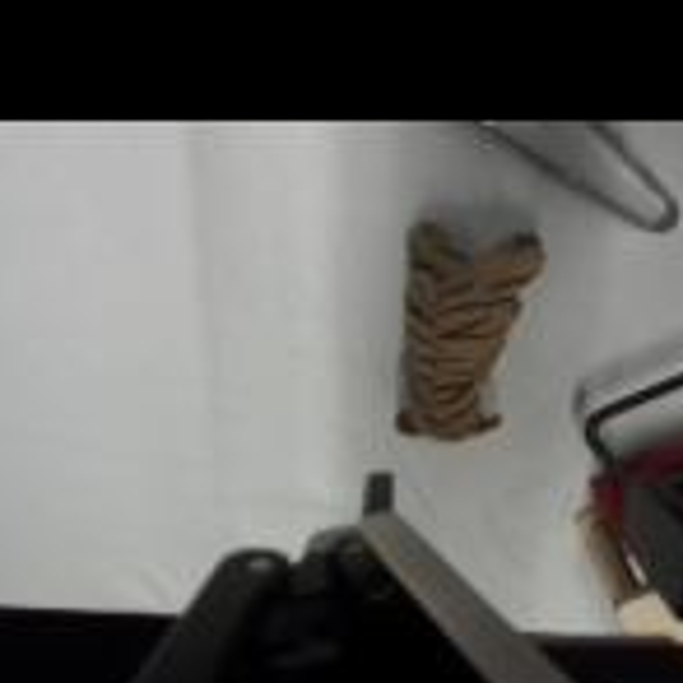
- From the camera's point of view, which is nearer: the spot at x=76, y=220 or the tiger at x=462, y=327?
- The tiger at x=462, y=327.
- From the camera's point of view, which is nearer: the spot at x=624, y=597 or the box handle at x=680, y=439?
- The spot at x=624, y=597.
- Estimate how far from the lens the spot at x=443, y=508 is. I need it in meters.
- 0.422 meters.
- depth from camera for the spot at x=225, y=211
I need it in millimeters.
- 400 millimeters.
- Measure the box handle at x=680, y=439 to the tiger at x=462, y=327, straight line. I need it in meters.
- 0.202 meters.
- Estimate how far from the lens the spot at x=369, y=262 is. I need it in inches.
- 15.4 inches.
